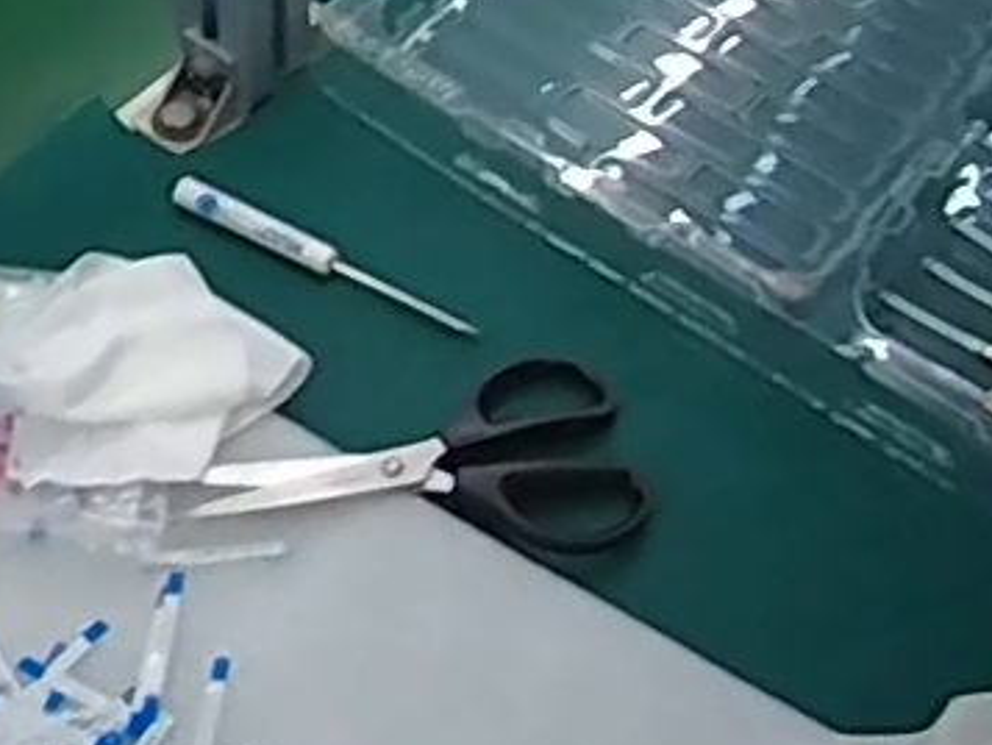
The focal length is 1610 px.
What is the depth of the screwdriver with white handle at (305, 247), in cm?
61.3
